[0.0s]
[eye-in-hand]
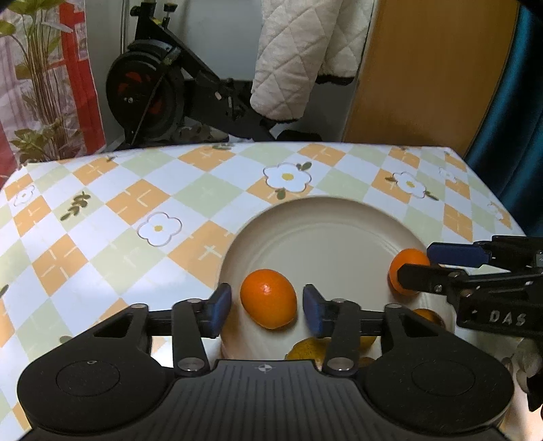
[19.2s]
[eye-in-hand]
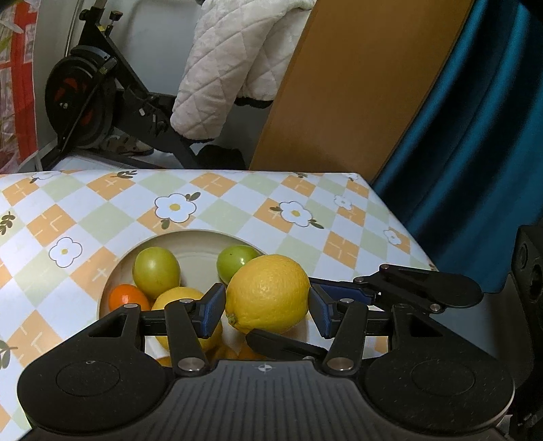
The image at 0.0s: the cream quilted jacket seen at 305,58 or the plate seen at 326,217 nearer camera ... the plate
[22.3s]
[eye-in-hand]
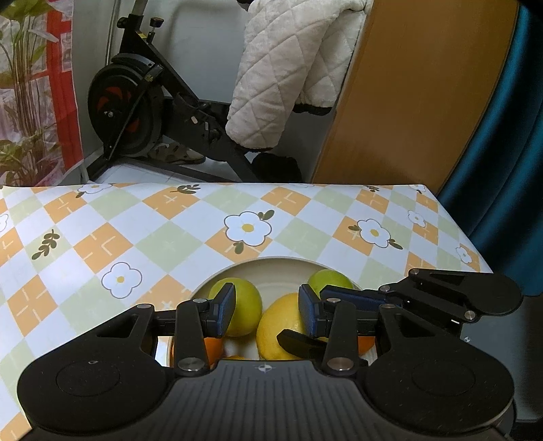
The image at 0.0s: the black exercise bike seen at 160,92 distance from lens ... 89.2 cm
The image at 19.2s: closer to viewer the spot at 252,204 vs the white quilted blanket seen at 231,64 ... the spot at 252,204
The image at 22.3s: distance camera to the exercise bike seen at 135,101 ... 84.4 cm
